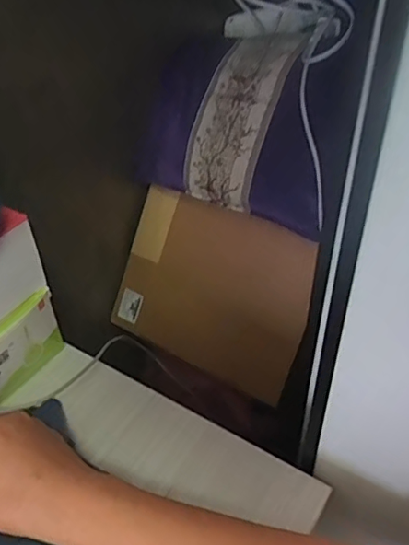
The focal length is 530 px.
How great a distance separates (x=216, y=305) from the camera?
2.111 ft

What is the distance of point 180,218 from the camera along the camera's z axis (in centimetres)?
66.1

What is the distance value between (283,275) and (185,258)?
0.426ft

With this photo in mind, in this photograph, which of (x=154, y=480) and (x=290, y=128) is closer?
(x=154, y=480)

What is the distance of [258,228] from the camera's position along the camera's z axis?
597 millimetres

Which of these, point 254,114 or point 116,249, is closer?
point 254,114

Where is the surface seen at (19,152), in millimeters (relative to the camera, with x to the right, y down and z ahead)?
(-174, -113, 500)

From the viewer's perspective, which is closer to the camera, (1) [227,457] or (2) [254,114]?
(1) [227,457]

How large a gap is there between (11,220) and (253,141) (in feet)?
0.909

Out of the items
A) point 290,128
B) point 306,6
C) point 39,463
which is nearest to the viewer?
point 39,463

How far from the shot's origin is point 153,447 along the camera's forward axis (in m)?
0.445

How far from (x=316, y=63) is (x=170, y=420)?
37.1 cm

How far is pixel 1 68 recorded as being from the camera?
0.455 metres

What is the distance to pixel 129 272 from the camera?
2.341 feet

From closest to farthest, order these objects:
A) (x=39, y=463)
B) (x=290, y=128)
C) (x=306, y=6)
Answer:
(x=39, y=463) → (x=290, y=128) → (x=306, y=6)

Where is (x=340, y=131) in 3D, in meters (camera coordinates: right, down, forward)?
(0.131, -0.136, 0.515)

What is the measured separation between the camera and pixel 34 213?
539 mm

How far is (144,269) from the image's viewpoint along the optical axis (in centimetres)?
70.2

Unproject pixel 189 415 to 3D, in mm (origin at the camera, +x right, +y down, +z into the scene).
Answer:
(-13, 127, 469)

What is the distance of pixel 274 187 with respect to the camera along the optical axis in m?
0.579

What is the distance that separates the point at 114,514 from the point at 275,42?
510mm

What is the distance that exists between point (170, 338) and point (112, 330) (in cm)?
9.5
